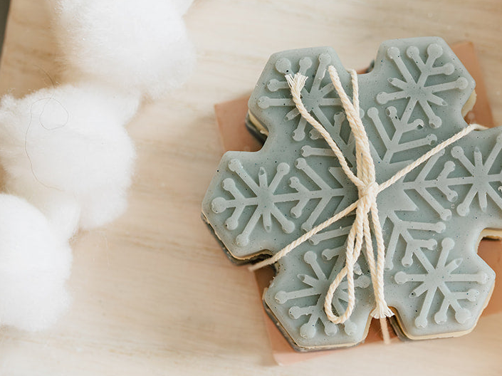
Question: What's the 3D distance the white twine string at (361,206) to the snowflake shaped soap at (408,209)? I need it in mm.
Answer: 13 millimeters

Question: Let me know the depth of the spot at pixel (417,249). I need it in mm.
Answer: 309 millimeters

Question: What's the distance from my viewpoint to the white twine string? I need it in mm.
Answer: 306 millimeters

